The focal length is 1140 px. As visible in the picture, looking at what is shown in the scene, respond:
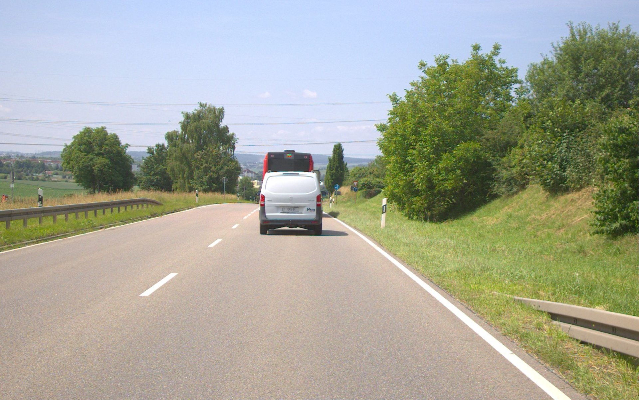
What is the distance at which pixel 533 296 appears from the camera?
569 inches

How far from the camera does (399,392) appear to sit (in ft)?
27.0

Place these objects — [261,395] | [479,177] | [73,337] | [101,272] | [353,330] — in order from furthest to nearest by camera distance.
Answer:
[479,177]
[101,272]
[353,330]
[73,337]
[261,395]

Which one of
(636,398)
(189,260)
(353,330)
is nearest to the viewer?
(636,398)

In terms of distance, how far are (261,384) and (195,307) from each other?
5.27m

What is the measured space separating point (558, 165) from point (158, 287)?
78.7 ft

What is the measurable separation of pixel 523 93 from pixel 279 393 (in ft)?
150

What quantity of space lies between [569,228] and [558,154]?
718 centimetres

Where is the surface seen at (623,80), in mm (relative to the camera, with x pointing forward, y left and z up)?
(48919, -13134, 4923)

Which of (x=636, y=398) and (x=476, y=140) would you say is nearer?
(x=636, y=398)

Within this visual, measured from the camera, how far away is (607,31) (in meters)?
50.7

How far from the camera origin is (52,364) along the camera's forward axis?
9.44m

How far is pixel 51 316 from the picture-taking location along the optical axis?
12.7 meters

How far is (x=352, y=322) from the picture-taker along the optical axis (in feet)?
40.4

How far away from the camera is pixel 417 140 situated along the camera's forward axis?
166 ft

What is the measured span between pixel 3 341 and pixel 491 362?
176 inches

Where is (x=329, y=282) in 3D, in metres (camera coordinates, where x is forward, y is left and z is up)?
(17.23, -0.19, -1.30)

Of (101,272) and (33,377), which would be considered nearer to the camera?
(33,377)

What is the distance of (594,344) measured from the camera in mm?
10062

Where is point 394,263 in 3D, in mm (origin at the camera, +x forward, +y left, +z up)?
(21329, -1447, -1244)

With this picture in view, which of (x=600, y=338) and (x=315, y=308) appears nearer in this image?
(x=600, y=338)

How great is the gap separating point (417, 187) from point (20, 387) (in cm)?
4301

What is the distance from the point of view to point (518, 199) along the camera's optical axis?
44.7m
